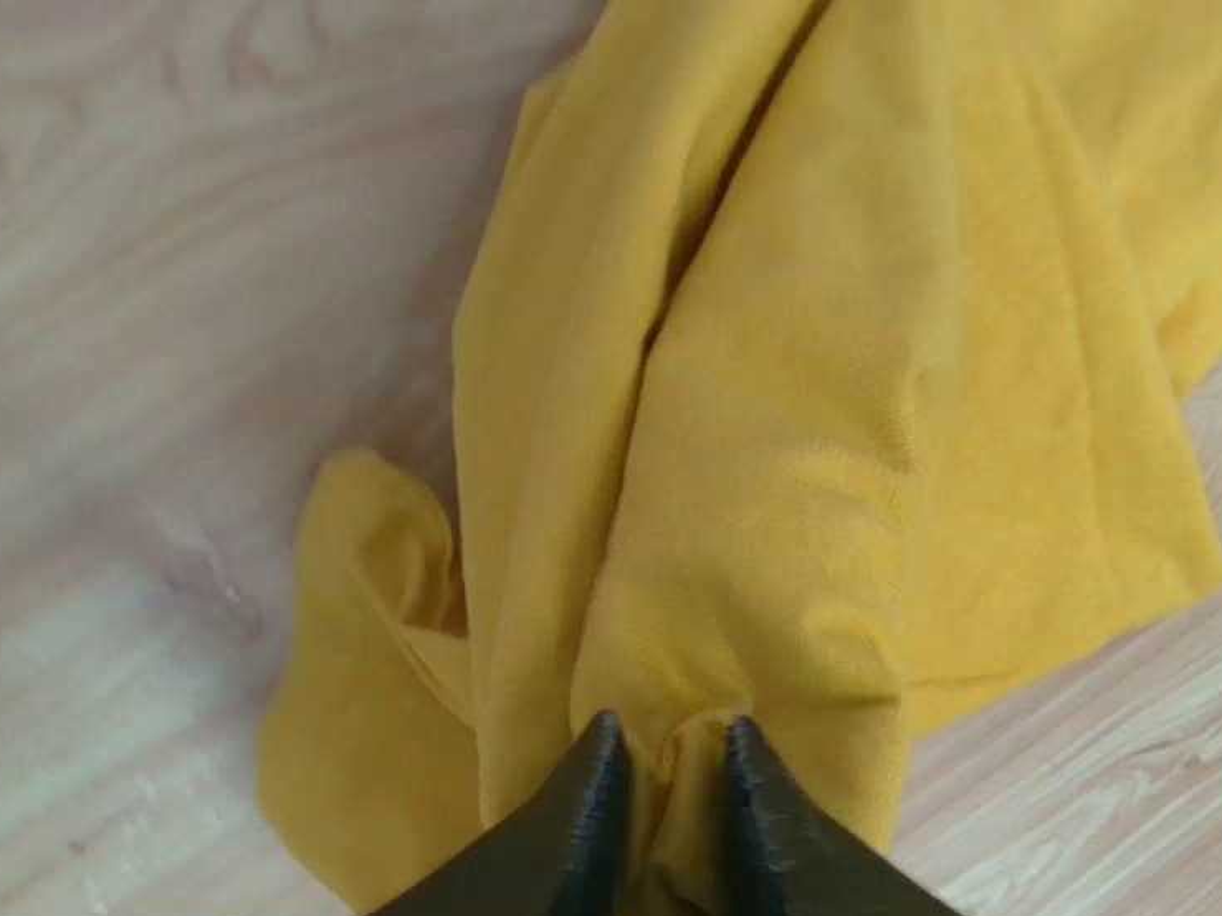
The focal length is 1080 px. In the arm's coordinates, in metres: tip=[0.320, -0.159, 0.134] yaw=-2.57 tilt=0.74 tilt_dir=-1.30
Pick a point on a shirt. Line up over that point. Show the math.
Shirt: pixel (847, 422)
Spot straight below the gripper: (672, 742)
Offset right in the picture ≈ 0.029 m
Offset up in the picture ≈ 0.045 m
Picture right, in the arm's axes = (cos(yaw), sin(yaw)) = (cos(-2.57), sin(-2.57)) = (-0.841, -0.541)
Picture up, in the arm's axes = (-sin(yaw), cos(yaw)) = (0.541, -0.841)
Move = offset right × picture right + offset up × picture up = 0.029 × (-0.841, -0.541) + 0.045 × (0.541, -0.841) = (0.000, -0.054) m
New position = tip + move = (0.320, -0.159) + (0.000, -0.054) = (0.320, -0.213) m
Distance to move = √(0.000² + (-0.054)²) = 0.054 m
Lined up before moving (within 0.02 m)? 0.054 ≥ 0.02, so no
